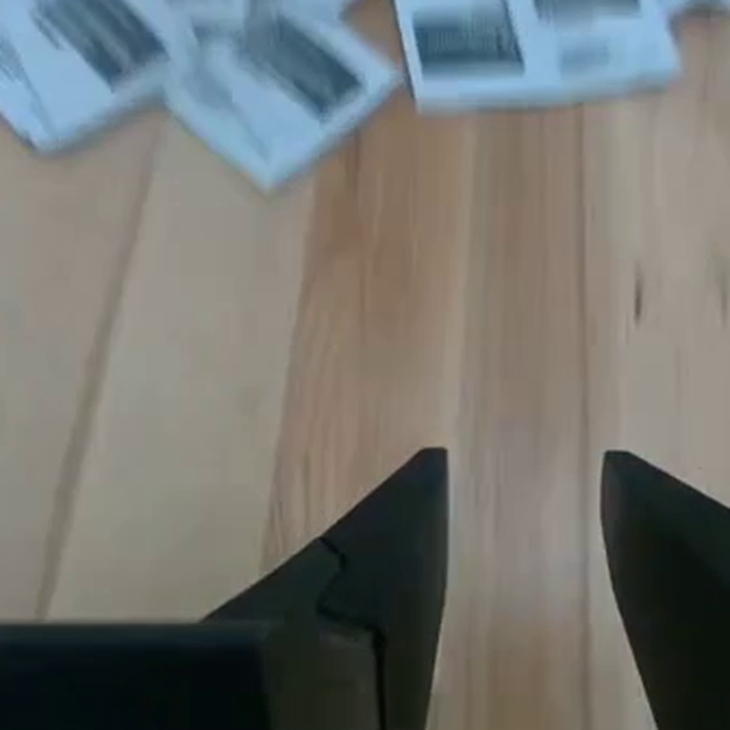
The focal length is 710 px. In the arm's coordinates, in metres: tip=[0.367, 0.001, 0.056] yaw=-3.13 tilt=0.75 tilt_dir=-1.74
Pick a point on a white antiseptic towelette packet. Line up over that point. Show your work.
White antiseptic towelette packet: pixel (70, 48)
Where the gripper would land: (457, 533)
Error right in the image: about -0.111 m
Error up in the image: about 0.128 m
Image right, in the arm's axes = (cos(yaw), sin(yaw)) = (cos(-3.13), sin(-3.13)) = (-1.000, -0.012)
Image up, in the arm's axes = (-sin(yaw), cos(yaw)) = (0.012, -1.000)
Move = error right * image right + error up * image up = -0.111 * (-1.000, -0.012) + 0.128 * (0.012, -1.000) = (0.113, -0.127) m
Goal = tip + move = (0.367, 0.001) + (0.113, -0.127) = (0.480, -0.126) m
Distance to move = sqrt(0.113^2 + (-0.127)^2) = 0.170 m
Lined up before the move (within 0.02 m)? 0.170 >= 0.02, so no
